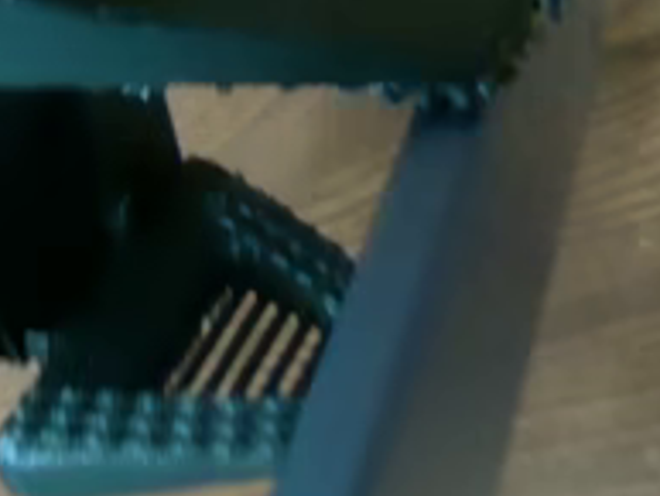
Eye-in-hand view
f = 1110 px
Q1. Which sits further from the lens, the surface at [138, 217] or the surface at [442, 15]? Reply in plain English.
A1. Comparing how far the surface at [442, 15] and the surface at [138, 217] are from the camera, the farther is the surface at [138, 217].

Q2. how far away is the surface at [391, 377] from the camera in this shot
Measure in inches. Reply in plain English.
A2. From the lens, the surface at [391, 377] is about 4.0 inches away.

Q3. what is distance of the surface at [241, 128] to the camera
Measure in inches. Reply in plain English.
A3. The distance between the camera and the surface at [241, 128] comes out to 18.1 inches.

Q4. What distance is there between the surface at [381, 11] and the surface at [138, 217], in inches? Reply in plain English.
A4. The real-world distance between the surface at [381, 11] and the surface at [138, 217] is approximately 4.1 inches.

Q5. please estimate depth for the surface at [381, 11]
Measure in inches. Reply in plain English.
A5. The scene depth at the surface at [381, 11] is 4.4 inches.

